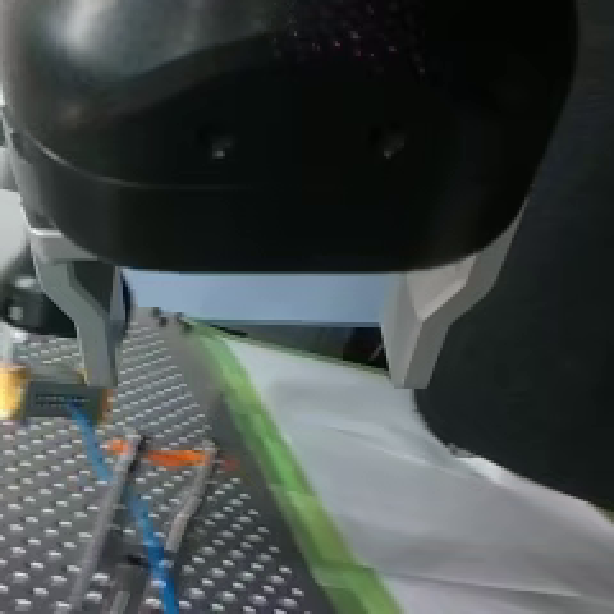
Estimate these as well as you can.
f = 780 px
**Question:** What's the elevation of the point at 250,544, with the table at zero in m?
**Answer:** The point at 250,544 is 0.000 m above the table.

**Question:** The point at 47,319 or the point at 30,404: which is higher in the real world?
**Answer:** The one that's higher is the point at 47,319.

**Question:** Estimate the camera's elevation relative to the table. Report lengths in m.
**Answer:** The camera is 0.265 m above the table.

